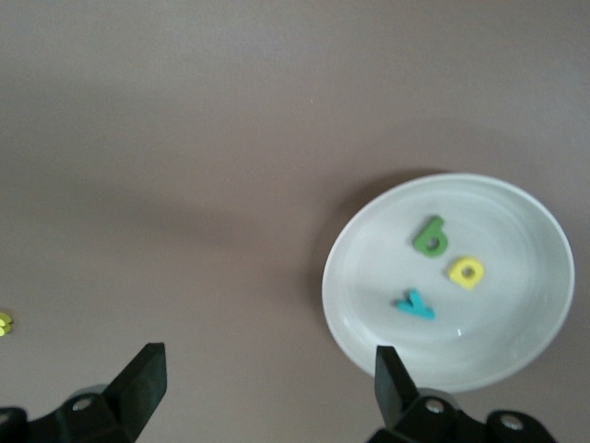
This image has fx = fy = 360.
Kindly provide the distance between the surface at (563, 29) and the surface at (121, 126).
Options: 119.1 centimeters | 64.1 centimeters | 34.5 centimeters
34.5 centimeters
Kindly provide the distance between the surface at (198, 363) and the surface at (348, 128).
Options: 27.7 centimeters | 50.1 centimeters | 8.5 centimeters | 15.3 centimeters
27.7 centimeters
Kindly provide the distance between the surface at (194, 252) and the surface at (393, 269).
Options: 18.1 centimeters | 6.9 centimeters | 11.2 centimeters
18.1 centimeters
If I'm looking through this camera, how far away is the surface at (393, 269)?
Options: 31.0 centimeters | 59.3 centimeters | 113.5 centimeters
31.0 centimeters
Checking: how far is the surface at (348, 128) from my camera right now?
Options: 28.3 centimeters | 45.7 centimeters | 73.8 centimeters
28.3 centimeters
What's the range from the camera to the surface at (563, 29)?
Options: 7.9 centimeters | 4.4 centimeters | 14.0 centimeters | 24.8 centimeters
24.8 centimeters
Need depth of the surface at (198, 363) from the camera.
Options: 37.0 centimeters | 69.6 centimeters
37.0 centimeters
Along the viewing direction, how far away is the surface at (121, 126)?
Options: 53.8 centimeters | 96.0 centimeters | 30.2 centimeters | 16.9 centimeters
30.2 centimeters
